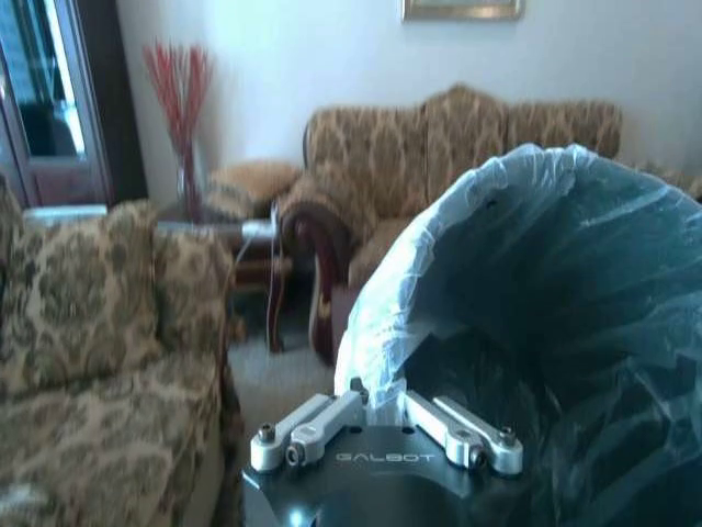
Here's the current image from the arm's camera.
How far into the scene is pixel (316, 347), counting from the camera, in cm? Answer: 182.8
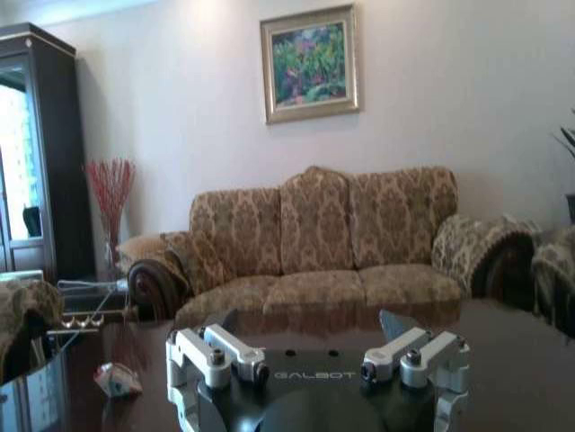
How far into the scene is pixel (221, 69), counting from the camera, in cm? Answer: 255.7
